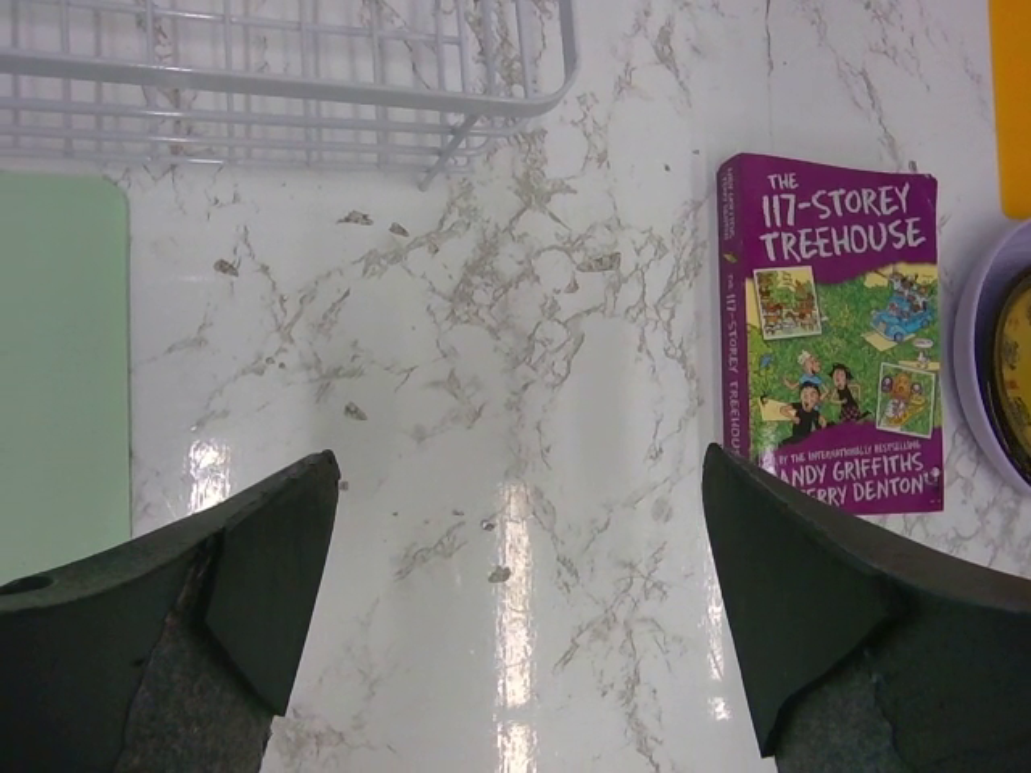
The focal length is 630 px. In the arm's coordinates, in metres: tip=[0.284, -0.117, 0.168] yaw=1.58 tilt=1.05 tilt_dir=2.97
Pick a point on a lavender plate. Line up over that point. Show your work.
Lavender plate: pixel (1007, 261)
Spot straight below the gripper: (423, 473)
Offset right in the image ~ 0.368 m
Offset up in the image ~ 0.133 m
Image right, in the arm's axes = (cos(yaw), sin(yaw)) = (cos(1.58), sin(1.58)) = (-0.009, 1.000)
Image up, in the arm's axes = (-sin(yaw), cos(yaw)) = (-1.000, -0.009)
Move = offset right * image right + offset up * image up = 0.368 * (-0.009, 1.000) + 0.133 * (-1.000, -0.009) = (-0.136, 0.367) m
Goal = tip + move = (0.284, -0.117) + (-0.136, 0.367) = (0.148, 0.250) m
Distance to move = sqrt((-0.136)**2 + 0.367**2) = 0.391 m
Lined up already (within 0.02 m)? 0.391 >= 0.02, so no
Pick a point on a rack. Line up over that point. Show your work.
Rack: pixel (351, 84)
Spot straight below the gripper: (423, 473)
Offset right in the image ~ -0.041 m
Offset up in the image ~ 0.113 m
Image right, in the arm's axes = (cos(yaw), sin(yaw)) = (cos(1.58), sin(1.58)) = (-0.009, 1.000)
Image up, in the arm's axes = (-sin(yaw), cos(yaw)) = (-1.000, -0.009)
Move = offset right * image right + offset up * image up = -0.041 * (-0.009, 1.000) + 0.113 * (-1.000, -0.009) = (-0.113, -0.042) m
Goal = tip + move = (0.284, -0.117) + (-0.113, -0.042) = (0.171, -0.159) m
Distance to move = sqrt((-0.113)**2 + (-0.042)**2) = 0.121 m
Lined up already (within 0.02 m)? 0.121 >= 0.02, so no
